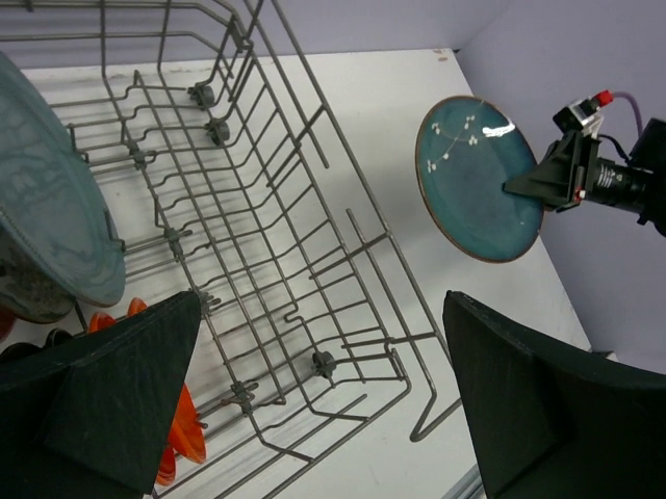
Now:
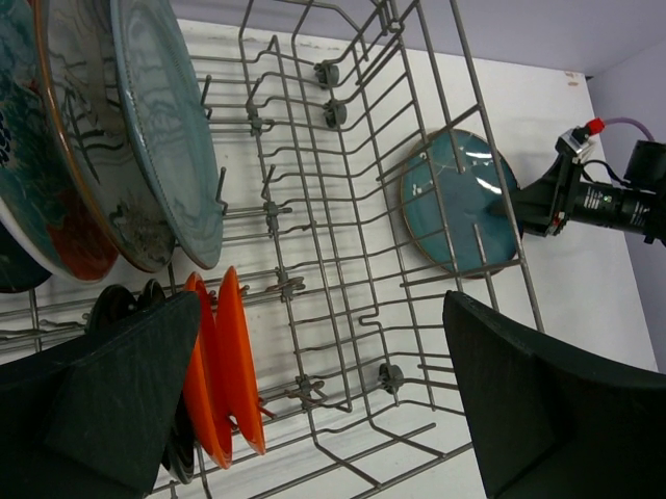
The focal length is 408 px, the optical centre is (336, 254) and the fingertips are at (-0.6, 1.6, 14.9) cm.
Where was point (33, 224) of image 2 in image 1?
out of view
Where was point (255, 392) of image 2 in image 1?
[192, 411]
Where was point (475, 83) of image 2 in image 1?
[315, 84]
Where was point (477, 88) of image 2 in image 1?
[318, 89]
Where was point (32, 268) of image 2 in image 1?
out of view
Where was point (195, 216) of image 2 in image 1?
[90, 260]
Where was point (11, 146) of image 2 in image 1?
out of view
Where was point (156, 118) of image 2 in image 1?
[25, 176]
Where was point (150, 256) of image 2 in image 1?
[48, 308]
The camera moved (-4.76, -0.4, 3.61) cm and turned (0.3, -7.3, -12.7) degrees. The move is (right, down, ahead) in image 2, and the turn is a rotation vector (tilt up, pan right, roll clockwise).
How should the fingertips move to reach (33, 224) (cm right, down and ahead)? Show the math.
In image 1: out of view, so can't triangulate
Depth ≈ 22.2 cm
Right of the camera ≈ -16.7 cm
Down from the camera ≈ -1.7 cm
From the fingertips = (right, down, depth) − fingertips = (-16.7, -1.7, 22.2) − (-0.6, 1.6, 14.9) = (-16.1, -3.3, 7.3) cm
Between the fingers? no
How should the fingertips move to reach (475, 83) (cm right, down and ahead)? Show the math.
In image 1: (315, 84)
Lens distortion: small
Corrected for the turn = (315, 84) rotated by (-0.3, 7.3, 12.7) degrees = (405, 91)
Shift in x = 405 − 475 = -70 px
Pixels from centre = 405 − 336 = 69 px
Depth = (focal length × move right − pixels from centre × move ahead) / shift = (408 × (-4.76) − 69 × 3.61) / (-70) = (-1942.08 − 249.09) / (-70) = -2191.17 / (-70) = 31.3 cm
Right of the camera ≈ 10.8 cm
Down from the camera ≈ -13.3 cm
From the fingertips = (right, down, depth) − fingertips = (10.8, -13.3, 31.3) − (-0.6, 1.6, 14.9) = (11.4, -14.9, 16.4) cm
Between the fingers? no
